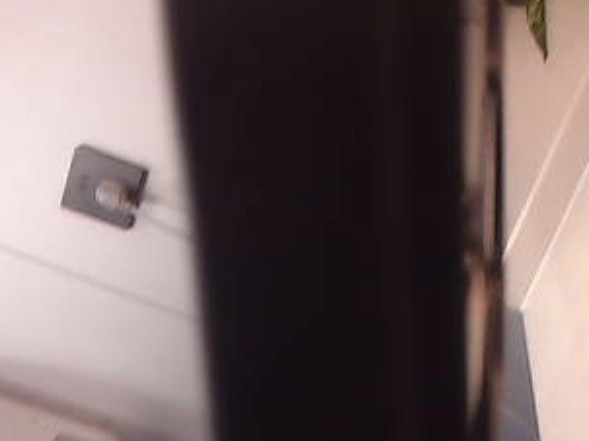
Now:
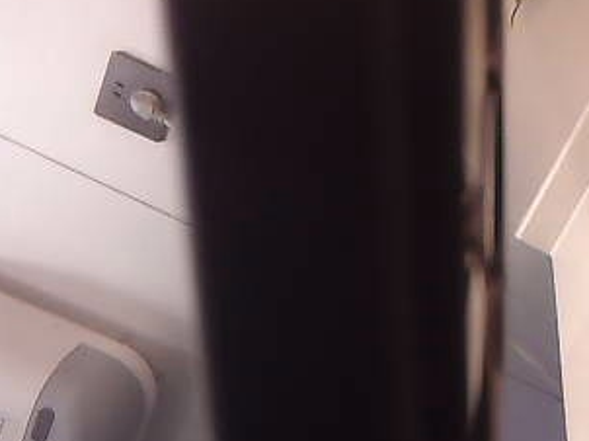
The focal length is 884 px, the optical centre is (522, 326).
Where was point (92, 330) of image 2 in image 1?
[71, 420]
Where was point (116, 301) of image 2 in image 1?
[93, 389]
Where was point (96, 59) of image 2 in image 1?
[62, 153]
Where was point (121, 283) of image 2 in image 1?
[98, 371]
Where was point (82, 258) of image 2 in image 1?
[57, 349]
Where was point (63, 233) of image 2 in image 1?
[37, 325]
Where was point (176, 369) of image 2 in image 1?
out of view
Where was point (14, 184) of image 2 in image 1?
out of view
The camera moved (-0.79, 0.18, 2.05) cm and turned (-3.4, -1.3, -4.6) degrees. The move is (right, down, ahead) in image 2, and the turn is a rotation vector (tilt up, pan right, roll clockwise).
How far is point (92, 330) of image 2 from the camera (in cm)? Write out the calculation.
In image 1: (71, 420)
Lens distortion: small
Without the rotation = (71, 420) rotated by (3.4, 1.3, 4.6) degrees = (94, 331)
Disparity in x = 94 - 92 = 2 px, too small to triangulate
Depth by eye ~ 120.4 cm
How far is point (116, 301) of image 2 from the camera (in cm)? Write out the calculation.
In image 1: (93, 389)
Lens distortion: small
Without the rotation = (93, 389) rotated by (3.4, 1.3, 4.6) degrees = (117, 303)
Disparity in y = 303 - 301 = 2 px, too small to triangulate
Depth by eye ~ 119.6 cm
